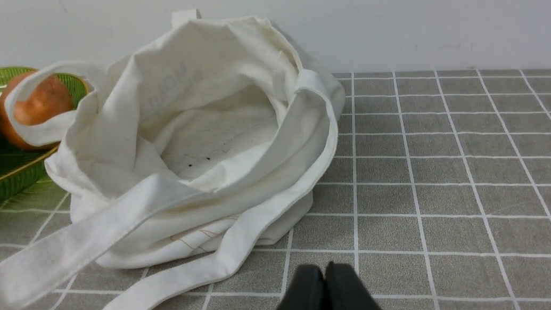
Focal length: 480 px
Please tell me the depth of the bag strap at (133,300) as seen from the camera. Tell me briefly. Not visible? Then just say "null".
Roughly 11.9in from the viewpoint.
Can you estimate how far the spot at pixel (174,242) is from the cloth bag at (197,135)? Tell me briefly. Not visible? Then just say "null".
About 6.3in apart.
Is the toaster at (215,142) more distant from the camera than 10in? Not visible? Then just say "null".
null
Say whether the spot at pixel (159,215) sits closer to the lens than the spot at pixel (78,0) does.
yes
If I'm looking through this camera, how far away is the spot at pixel (118,141)? Tell me briefly.
Looks like 15.2in.
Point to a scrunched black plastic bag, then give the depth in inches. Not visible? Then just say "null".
null
